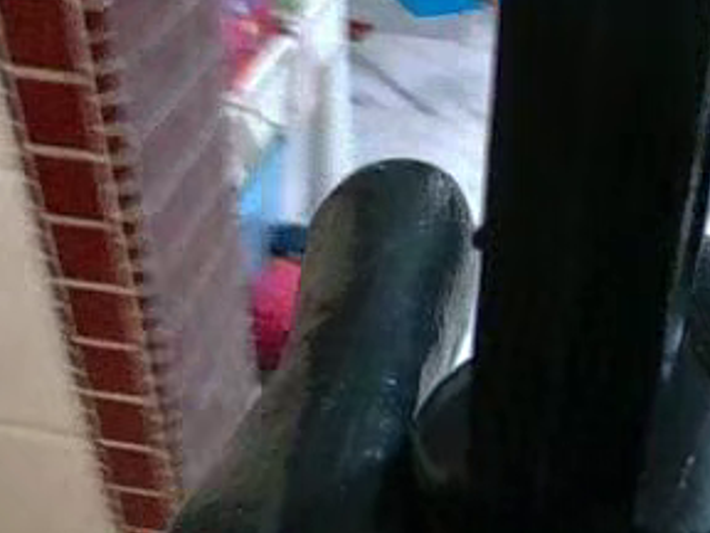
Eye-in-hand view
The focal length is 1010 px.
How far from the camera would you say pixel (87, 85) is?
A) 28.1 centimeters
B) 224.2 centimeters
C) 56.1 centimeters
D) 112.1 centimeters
C
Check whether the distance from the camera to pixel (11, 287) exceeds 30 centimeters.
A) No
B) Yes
B
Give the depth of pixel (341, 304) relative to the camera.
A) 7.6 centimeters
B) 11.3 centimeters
A
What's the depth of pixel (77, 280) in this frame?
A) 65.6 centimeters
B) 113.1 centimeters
A
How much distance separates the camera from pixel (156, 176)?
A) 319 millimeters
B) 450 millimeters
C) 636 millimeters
C
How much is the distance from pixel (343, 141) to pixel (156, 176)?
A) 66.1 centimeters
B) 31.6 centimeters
A
